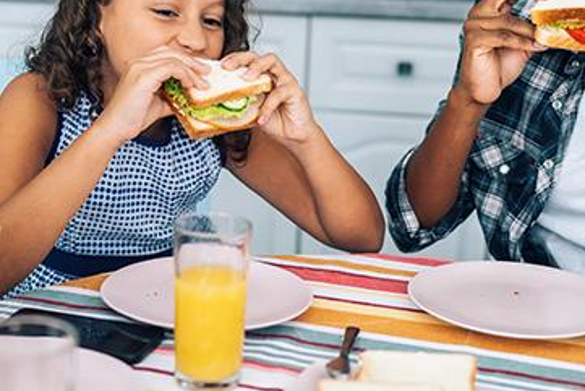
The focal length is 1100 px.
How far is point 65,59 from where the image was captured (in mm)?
1727

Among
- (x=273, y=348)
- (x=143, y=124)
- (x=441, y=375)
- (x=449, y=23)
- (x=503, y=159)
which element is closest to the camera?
(x=441, y=375)

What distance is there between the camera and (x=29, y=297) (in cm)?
133

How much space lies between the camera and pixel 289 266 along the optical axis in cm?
149

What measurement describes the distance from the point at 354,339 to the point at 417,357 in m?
0.17

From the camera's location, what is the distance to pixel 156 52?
1.55 metres

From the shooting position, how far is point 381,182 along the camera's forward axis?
2.96 metres

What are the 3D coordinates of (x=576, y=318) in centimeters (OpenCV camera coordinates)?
(34, 15, 133)

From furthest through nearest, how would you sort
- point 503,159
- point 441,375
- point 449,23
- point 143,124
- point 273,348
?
point 449,23, point 503,159, point 143,124, point 273,348, point 441,375

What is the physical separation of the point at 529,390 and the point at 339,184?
0.60 metres

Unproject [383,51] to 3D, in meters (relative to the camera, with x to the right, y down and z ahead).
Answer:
(0.24, -0.38, 2.89)

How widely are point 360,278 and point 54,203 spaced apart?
0.42 meters

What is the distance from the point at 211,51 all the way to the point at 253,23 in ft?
4.01

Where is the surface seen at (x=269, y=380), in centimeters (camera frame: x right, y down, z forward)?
(-2, 19, 113)

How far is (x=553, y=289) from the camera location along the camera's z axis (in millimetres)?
1436

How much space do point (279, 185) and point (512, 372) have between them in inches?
27.8

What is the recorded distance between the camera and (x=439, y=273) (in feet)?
4.81

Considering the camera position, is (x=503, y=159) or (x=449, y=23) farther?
(x=449, y=23)

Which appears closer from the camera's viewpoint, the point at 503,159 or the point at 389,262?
the point at 389,262

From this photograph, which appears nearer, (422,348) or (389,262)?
(422,348)

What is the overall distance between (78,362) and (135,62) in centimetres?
54

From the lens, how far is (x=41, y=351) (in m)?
0.78

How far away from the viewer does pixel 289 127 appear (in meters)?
1.64
